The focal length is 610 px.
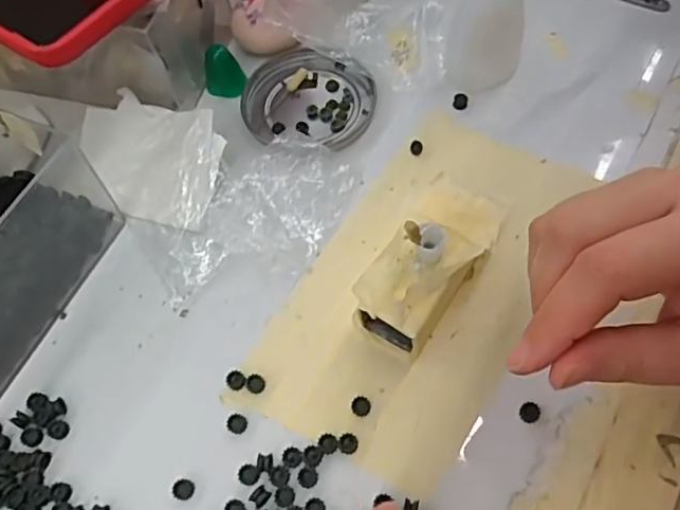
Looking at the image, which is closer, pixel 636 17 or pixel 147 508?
pixel 147 508

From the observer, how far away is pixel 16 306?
28.9cm

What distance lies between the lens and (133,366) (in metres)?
0.301

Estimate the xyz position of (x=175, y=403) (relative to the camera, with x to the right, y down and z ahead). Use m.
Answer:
(-0.078, 0.071, 0.289)

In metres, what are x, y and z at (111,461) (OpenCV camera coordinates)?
(-0.104, 0.094, 0.278)

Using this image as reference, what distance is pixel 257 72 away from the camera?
37.7 centimetres

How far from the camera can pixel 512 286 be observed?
30.3cm

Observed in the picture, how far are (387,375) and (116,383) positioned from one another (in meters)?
0.131

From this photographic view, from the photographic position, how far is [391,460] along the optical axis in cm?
26.7

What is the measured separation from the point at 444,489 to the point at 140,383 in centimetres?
15.1

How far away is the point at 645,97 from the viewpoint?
0.355 m

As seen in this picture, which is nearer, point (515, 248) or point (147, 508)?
point (147, 508)

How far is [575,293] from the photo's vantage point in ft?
0.612

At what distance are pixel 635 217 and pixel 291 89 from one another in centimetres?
24.1

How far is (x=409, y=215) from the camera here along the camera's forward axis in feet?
0.951

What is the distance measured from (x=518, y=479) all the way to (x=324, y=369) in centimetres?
9.9

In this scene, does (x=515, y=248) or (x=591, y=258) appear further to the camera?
(x=515, y=248)

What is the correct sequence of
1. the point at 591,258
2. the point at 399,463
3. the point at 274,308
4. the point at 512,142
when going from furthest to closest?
the point at 512,142, the point at 274,308, the point at 399,463, the point at 591,258

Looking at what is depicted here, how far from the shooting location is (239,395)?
0.287 meters

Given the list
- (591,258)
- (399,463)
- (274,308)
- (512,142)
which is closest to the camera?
(591,258)

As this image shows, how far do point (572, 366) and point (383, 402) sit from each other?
0.358ft

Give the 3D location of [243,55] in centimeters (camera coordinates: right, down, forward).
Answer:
(-6.2, -12.9, 39.4)

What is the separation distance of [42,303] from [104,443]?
0.075 meters
